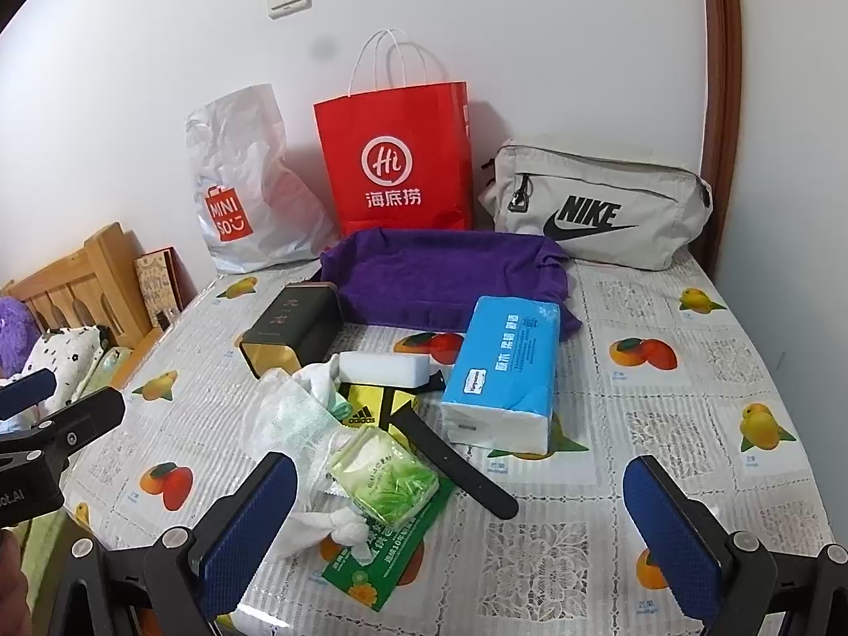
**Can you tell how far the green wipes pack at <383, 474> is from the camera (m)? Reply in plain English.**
The estimated depth of the green wipes pack at <383, 474> from the camera is 0.279 m.

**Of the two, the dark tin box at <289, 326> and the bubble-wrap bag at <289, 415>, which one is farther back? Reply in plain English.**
Between the dark tin box at <289, 326> and the bubble-wrap bag at <289, 415>, the object deeper in the scene is the dark tin box.

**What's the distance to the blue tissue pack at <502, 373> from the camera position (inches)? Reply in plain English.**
The blue tissue pack at <502, 373> lies at roughly 12.6 in from the camera.

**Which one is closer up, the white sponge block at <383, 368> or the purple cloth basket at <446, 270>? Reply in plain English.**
From the camera's viewpoint, the closer of the white sponge block at <383, 368> and the purple cloth basket at <446, 270> is the white sponge block.

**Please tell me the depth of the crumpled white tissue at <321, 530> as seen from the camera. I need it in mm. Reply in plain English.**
The distance between the lens and the crumpled white tissue at <321, 530> is 259 mm.

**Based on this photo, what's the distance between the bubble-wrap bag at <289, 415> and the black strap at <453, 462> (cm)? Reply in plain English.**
The vector from the bubble-wrap bag at <289, 415> to the black strap at <453, 462> has a length of 15.0 cm.

